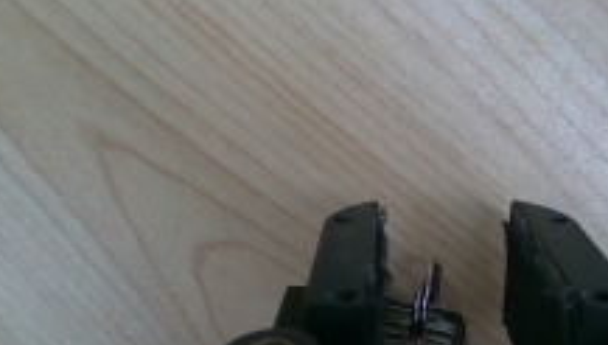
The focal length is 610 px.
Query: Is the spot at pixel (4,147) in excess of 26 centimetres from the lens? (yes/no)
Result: No
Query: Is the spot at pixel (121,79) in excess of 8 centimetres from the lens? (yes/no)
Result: Yes
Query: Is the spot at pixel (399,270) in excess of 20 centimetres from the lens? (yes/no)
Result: No
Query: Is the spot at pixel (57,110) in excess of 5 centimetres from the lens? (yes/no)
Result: Yes
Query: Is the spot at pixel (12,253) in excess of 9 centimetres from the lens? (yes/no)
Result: Yes
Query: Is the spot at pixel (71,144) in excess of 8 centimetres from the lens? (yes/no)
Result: Yes
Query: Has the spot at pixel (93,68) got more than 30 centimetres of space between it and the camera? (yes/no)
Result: No
